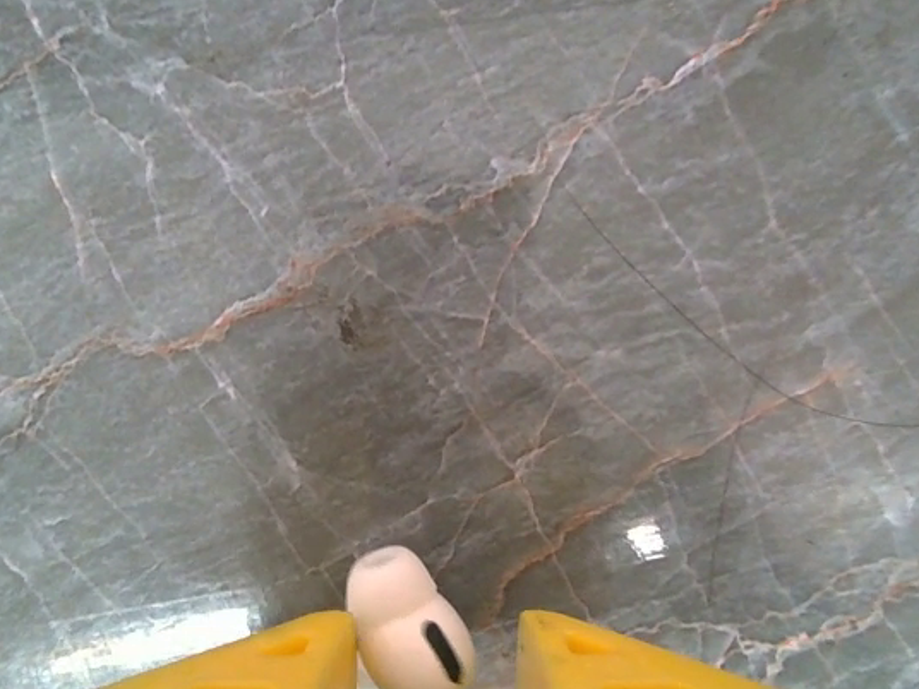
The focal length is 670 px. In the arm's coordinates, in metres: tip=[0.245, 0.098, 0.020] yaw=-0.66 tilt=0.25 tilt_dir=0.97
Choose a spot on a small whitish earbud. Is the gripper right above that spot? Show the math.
Small whitish earbud: pixel (415, 643)
Going straight down, the gripper lands at: (438, 640)
Error right in the picture ≈ -0.003 m
Error up in the picture ≈ 0.000 m
Picture right, in the arm's axes = (cos(yaw), sin(yaw)) = (cos(-0.66), sin(-0.66)) = (0.790, -0.613)
Picture up, in the arm's axes = (-sin(yaw), cos(yaw)) = (0.613, 0.790)
Move = error right × picture right + error up × picture up = -0.003 × (0.790, -0.613) + 0.000 × (0.613, 0.790) = (-0.002, 0.002) m
Target = tip + move = (0.245, 0.098) + (-0.002, 0.002) = (0.243, 0.100) m
Distance to move = √((-0.002)² + 0.002²) = 0.003 m
Lined up (within 0.02 m)? 0.003 < 0.02, so yes
